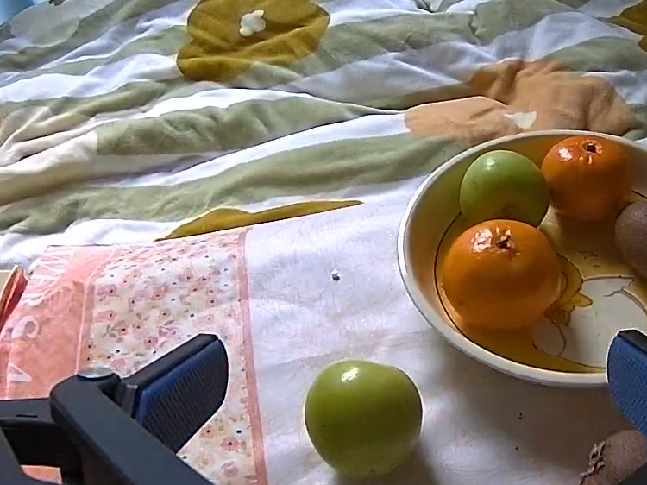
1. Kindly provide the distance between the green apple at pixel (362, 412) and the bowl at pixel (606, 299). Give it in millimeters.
About 160 mm
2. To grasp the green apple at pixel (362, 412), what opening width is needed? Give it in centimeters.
About 5.3 cm
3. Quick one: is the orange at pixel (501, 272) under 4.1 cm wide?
No
